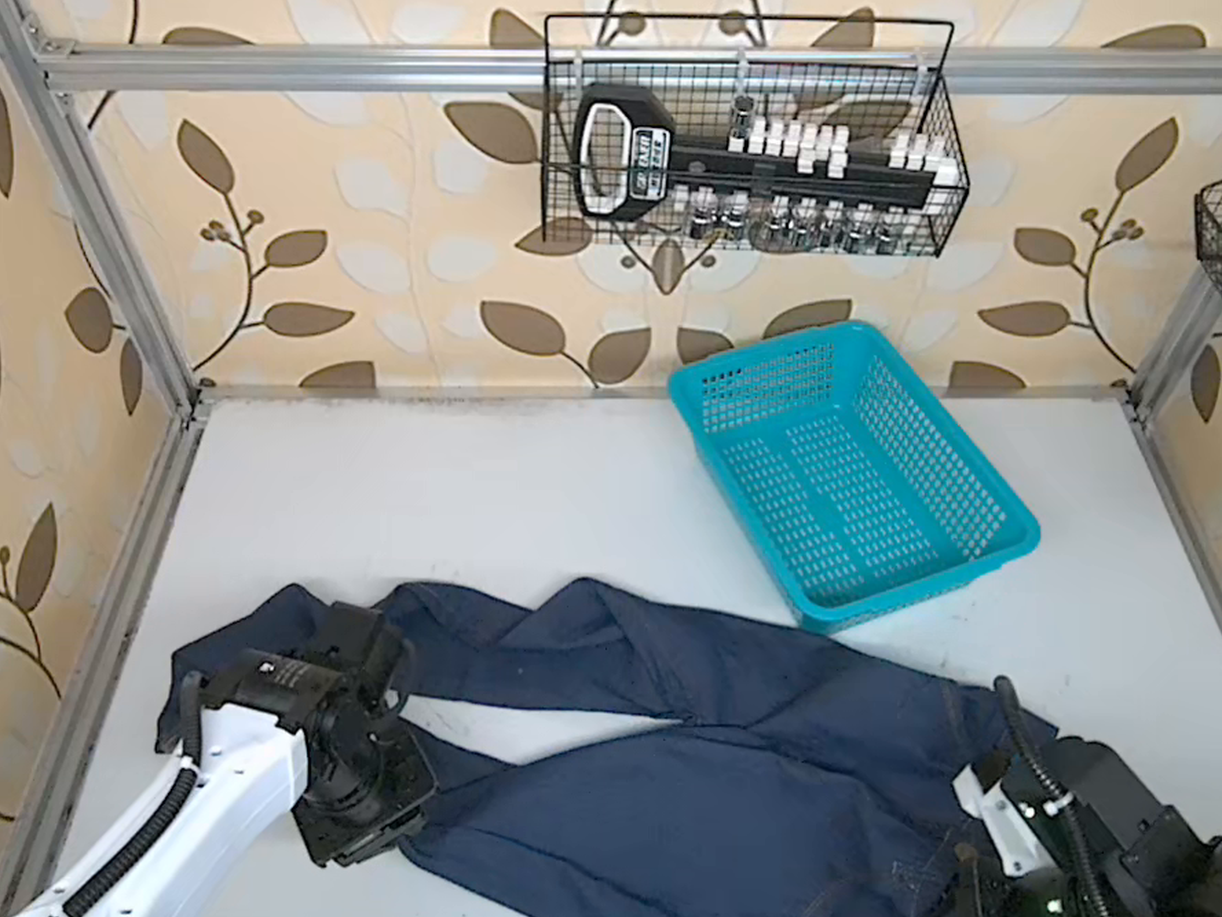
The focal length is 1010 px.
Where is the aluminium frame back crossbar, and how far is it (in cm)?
(62, 73), 93.1 cm
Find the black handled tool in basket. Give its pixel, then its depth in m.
(624, 138), 0.840 m
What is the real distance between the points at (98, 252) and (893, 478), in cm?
89.9
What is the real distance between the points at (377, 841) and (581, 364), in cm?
66.7
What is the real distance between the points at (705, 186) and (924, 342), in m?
0.46
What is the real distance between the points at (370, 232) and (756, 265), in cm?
42.1
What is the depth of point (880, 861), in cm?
79.4
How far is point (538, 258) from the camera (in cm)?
111.7
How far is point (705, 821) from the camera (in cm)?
86.4
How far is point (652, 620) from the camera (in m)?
0.99
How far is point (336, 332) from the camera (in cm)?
119.6
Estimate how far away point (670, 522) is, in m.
1.11
